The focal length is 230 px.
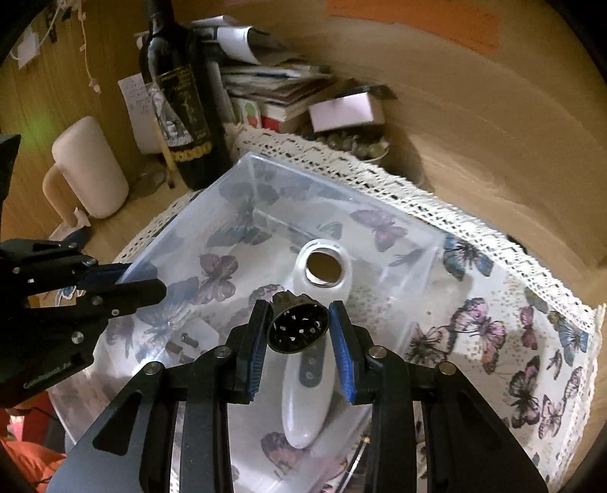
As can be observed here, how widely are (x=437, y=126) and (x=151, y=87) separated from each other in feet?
1.095

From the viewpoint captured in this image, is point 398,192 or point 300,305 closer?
point 300,305

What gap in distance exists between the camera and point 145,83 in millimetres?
164

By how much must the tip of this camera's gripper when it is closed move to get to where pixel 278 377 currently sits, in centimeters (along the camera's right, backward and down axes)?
(-1.5, -2.5, 5.6)

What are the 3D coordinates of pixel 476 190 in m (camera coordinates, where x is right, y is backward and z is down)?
(0.244, -0.243, -0.082)

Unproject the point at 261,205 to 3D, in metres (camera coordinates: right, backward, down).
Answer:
(-0.034, -0.219, -0.044)

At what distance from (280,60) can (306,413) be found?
0.359m

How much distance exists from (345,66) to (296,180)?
209 mm

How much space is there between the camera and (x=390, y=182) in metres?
0.224

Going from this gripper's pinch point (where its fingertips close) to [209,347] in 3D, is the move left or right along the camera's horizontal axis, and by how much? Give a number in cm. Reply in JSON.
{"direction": "left", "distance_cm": 6.0}

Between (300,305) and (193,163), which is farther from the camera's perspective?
(193,163)

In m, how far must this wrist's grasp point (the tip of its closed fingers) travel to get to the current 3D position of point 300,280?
0.033

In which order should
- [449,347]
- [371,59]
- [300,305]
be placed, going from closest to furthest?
1. [300,305]
2. [449,347]
3. [371,59]

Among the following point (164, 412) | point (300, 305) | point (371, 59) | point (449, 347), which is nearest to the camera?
point (164, 412)

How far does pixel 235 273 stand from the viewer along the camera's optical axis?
0.665ft

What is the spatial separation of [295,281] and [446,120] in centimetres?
26.2

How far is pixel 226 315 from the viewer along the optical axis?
0.181 metres

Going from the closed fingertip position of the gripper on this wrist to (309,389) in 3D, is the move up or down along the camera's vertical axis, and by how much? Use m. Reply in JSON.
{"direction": "down", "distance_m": 0.053}

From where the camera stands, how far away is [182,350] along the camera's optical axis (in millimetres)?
129

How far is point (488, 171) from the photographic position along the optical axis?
0.213 metres

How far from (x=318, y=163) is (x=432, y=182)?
0.562 ft

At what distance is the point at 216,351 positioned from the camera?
78 mm

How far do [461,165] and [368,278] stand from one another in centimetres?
20.8

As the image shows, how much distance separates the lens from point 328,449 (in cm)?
12.0

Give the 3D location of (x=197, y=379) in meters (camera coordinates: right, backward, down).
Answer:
(-0.032, -0.062, 0.041)

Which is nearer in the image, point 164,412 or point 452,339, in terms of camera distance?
point 164,412

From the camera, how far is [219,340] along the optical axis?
0.145 m
